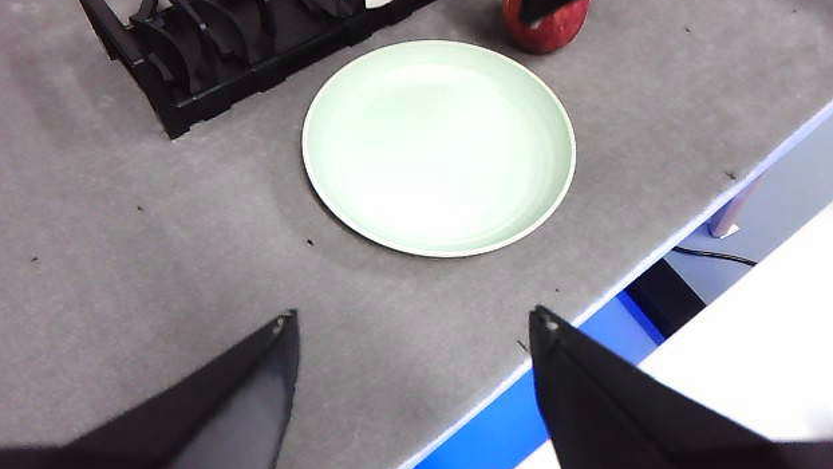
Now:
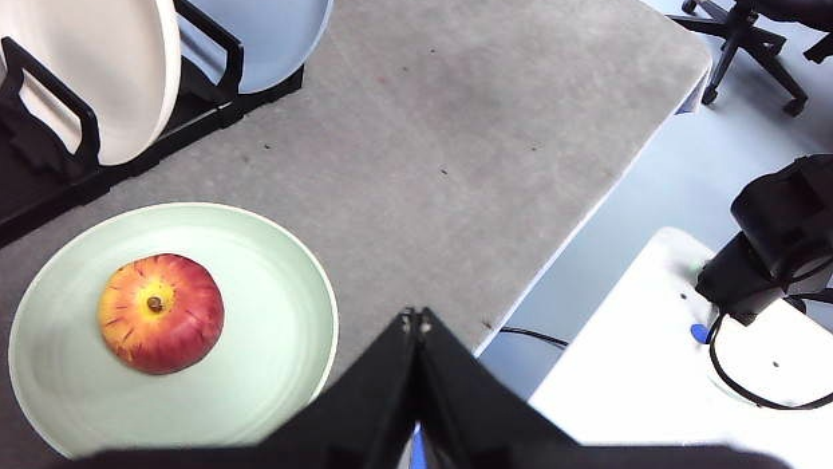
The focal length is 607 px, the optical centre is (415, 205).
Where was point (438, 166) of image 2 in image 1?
[682, 25]
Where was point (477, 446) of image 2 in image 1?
on the gripper
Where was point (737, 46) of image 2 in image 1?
out of view
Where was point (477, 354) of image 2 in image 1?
[716, 204]
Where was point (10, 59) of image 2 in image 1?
out of view
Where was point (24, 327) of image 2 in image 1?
[312, 129]
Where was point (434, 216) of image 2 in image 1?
[675, 71]
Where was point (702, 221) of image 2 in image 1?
out of view
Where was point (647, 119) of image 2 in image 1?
out of view
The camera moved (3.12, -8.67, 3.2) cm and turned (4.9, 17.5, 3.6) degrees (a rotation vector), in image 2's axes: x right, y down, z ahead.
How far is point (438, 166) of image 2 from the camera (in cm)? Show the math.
Same point in image 1: (682, 25)
Lens distortion: small
Without the rotation = (682, 25) rotated by (-4.9, -17.5, -3.6) degrees = (469, 83)
Disparity in y = 83 - 166 = -83 px
Pixels from centre = 83 - 205 = -122 px
Depth = (focal length * move down - pixels from centre * move ahead) / disparity = (607 * (-8.67) - (-122) * 3.2) / (-83) = (-5262.69 - (-390.4)) / (-83) = -4872.29 / (-83) = 58.7 cm
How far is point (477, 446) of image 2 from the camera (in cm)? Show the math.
Same point in image 1: it moves with the camera, so can't triangulate
Depth by eye ≈ 7.8 cm
